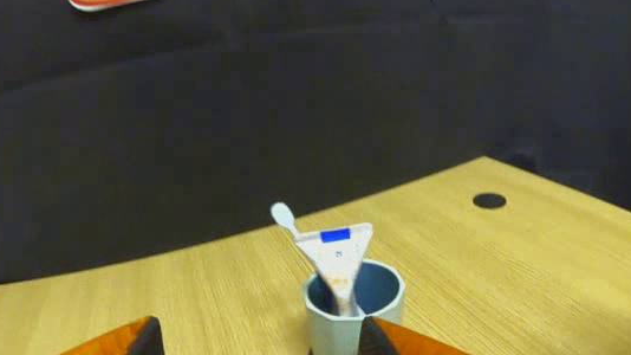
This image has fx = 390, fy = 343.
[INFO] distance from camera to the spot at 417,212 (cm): 58.5
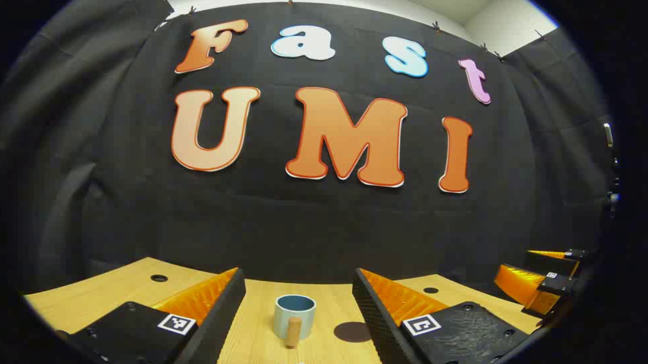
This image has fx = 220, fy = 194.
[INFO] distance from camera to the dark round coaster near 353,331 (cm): 35.4
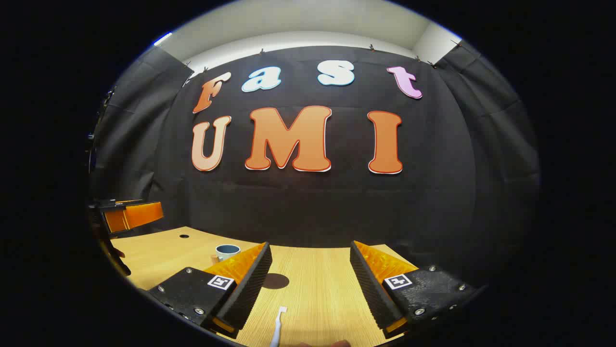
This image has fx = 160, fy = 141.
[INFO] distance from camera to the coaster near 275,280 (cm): 34.1
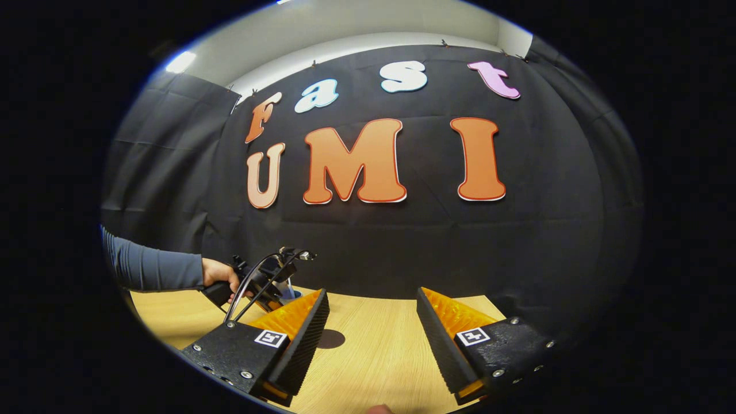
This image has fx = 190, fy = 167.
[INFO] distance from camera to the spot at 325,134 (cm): 59.4
